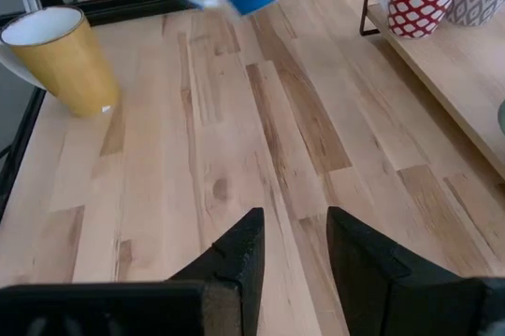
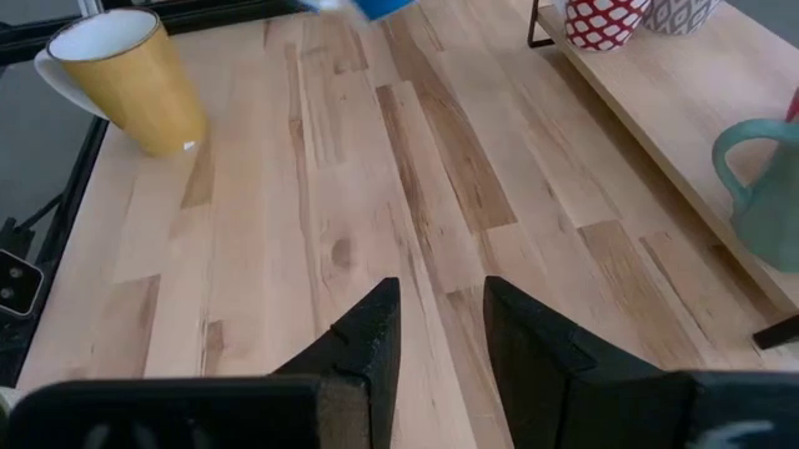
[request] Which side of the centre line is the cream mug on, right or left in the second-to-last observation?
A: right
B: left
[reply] B: left
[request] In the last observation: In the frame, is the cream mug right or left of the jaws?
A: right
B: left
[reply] B: left
